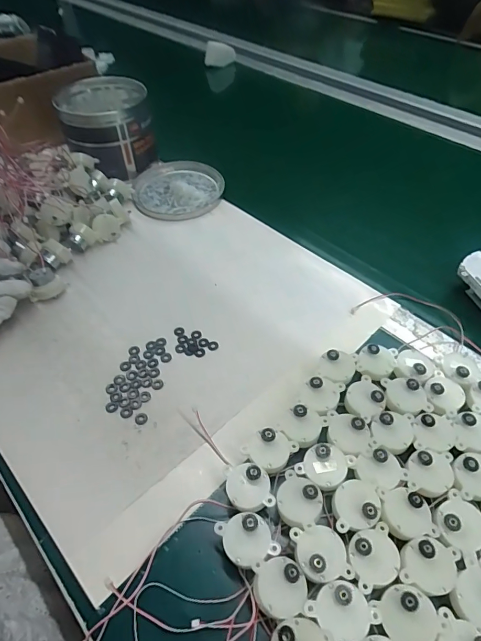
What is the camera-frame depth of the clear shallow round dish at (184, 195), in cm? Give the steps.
Edges: (132, 188), (224, 188)
Physical span parallel to the image plane ≈ 13.4 cm
Span in pixels = 224 − 132 = 92 px
Focal length ≈ 390 px
Distance from the camera = focal length × physical span / span in pixels = 390 × 13.4 / 92 = 56.8 cm
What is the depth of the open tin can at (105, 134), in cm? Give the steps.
Edges: (61, 128), (153, 128)
Physical span parallel to the image plane ≈ 13.6 cm
Span in pixels = 153 − 61 = 92 px
Distance from the camera = focal length × physical span / span in pixels = 390 × 13.6 / 92 = 57.7 cm
